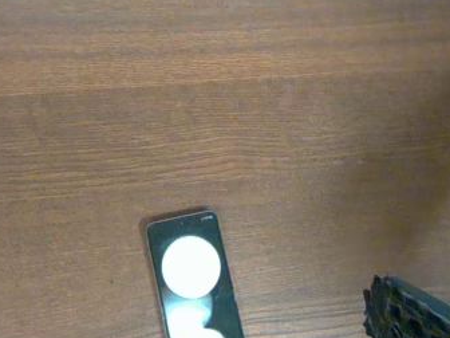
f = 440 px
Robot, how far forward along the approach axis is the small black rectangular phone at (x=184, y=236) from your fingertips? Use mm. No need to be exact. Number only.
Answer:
269
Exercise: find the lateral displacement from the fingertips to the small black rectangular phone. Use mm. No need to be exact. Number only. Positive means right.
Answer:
9
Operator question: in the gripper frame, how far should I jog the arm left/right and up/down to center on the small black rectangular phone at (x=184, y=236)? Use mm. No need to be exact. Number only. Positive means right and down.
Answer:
(9, 195)
